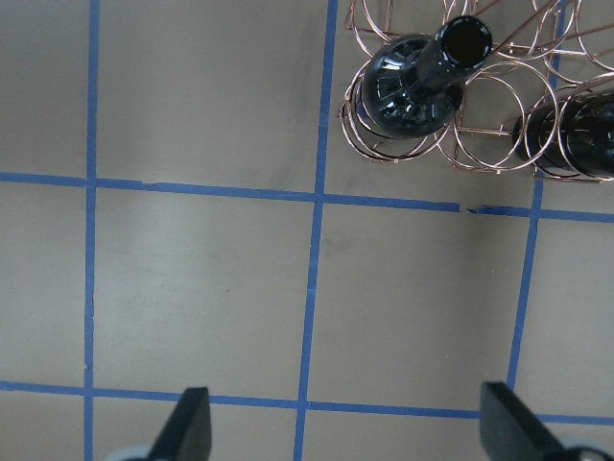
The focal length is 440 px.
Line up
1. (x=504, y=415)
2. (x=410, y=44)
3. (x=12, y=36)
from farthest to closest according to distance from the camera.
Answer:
(x=12, y=36)
(x=410, y=44)
(x=504, y=415)

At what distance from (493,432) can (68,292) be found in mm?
482

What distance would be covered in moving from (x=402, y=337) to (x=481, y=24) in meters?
0.362

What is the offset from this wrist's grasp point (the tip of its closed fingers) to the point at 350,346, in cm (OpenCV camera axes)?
(3.2, 7.4, 34.3)

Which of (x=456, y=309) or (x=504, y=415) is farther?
(x=456, y=309)

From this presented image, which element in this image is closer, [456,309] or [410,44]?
[410,44]

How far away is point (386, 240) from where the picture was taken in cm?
48.6

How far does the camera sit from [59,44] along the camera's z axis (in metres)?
0.455

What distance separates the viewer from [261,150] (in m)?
0.471

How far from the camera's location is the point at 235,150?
0.471 metres

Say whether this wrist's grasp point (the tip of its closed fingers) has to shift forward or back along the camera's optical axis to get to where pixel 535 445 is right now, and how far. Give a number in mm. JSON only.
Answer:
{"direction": "back", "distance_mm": 50}

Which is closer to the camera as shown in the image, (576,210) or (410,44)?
(410,44)

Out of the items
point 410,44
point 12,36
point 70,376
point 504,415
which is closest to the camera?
point 504,415

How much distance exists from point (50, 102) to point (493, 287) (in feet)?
1.696

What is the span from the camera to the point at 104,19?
45.2 cm

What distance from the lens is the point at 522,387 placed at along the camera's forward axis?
20.12 inches

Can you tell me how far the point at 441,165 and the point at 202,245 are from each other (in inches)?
10.73

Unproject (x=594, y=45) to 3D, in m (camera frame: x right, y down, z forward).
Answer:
(0.296, -0.191, 0.463)

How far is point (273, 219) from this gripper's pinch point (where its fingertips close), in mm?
334

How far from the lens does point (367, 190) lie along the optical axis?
47.8cm

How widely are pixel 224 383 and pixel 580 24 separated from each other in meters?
0.548

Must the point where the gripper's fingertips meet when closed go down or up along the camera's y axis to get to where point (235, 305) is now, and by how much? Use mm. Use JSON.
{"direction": "down", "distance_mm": 27}

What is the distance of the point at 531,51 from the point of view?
452mm

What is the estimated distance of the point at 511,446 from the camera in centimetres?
12.2

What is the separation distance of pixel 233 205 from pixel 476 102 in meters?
0.280

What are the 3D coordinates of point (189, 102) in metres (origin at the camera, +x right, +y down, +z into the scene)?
(-0.129, -0.131, 0.464)

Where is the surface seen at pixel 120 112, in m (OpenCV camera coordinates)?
(-0.202, -0.120, 0.465)
